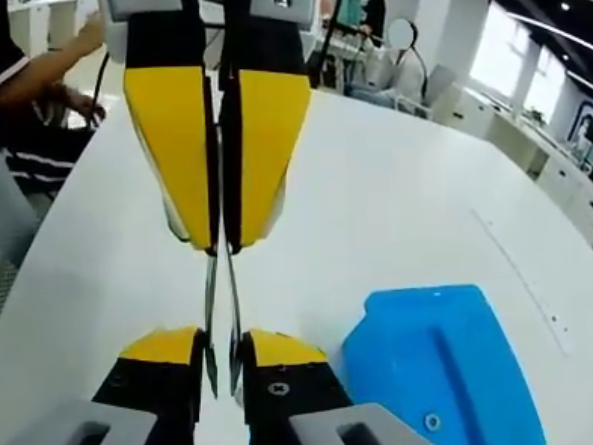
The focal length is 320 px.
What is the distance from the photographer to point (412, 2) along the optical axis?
363.7cm

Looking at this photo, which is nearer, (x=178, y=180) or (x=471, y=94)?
(x=178, y=180)

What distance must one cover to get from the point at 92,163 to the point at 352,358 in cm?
30.9

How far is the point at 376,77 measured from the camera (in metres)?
2.275

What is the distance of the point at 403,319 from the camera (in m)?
0.227

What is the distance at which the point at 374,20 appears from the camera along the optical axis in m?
2.221

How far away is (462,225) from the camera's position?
16.86 inches

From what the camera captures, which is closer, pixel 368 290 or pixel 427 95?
pixel 368 290

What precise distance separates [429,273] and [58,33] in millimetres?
4244

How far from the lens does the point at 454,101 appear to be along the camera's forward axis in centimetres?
340.1

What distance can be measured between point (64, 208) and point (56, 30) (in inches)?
158.65

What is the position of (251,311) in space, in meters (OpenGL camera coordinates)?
(-0.030, -0.064, -0.223)

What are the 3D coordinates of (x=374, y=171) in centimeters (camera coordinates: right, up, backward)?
(12.1, 7.4, -47.1)

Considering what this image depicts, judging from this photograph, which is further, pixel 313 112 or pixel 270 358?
pixel 313 112

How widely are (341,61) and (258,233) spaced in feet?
8.059

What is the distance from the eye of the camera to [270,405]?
0.227 ft

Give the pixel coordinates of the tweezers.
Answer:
(208, 313)

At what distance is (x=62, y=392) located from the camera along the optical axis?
0.415 ft
